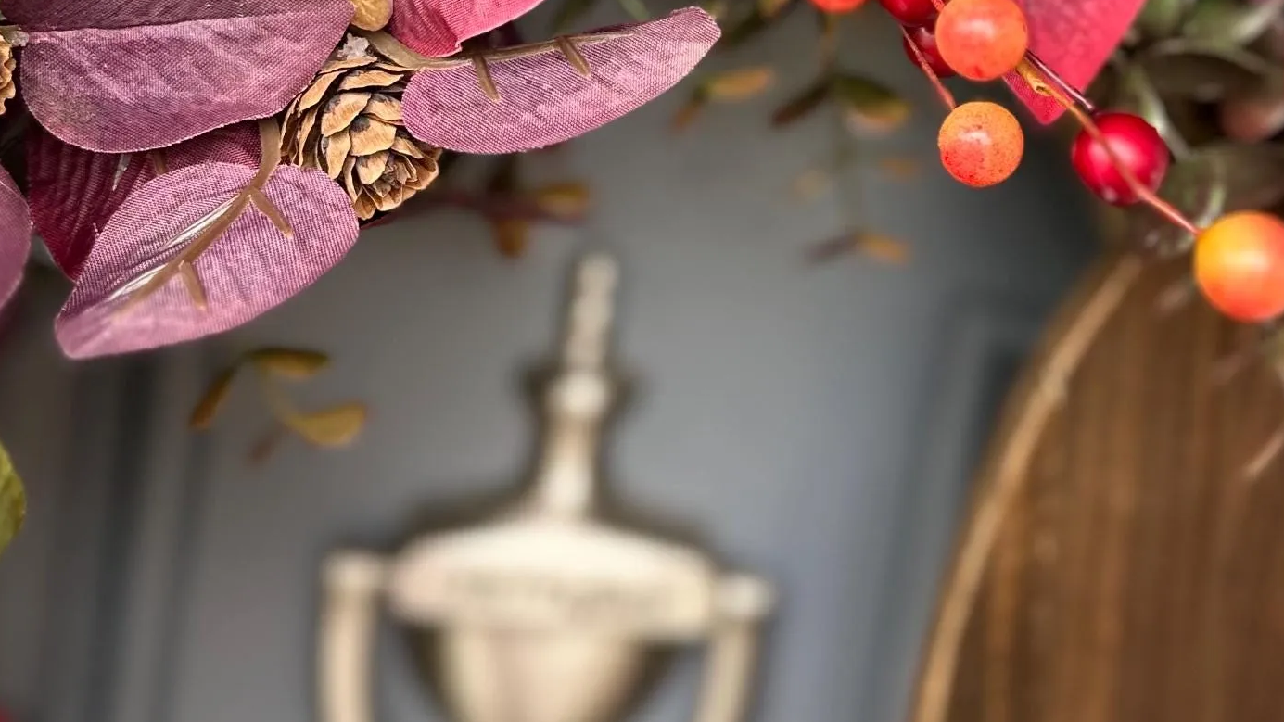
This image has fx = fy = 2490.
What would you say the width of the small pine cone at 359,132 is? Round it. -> 3 centimeters wide.
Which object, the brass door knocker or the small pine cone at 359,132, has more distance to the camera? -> The brass door knocker is further away.
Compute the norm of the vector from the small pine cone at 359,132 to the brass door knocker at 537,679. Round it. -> About 31 centimeters, straight-line.
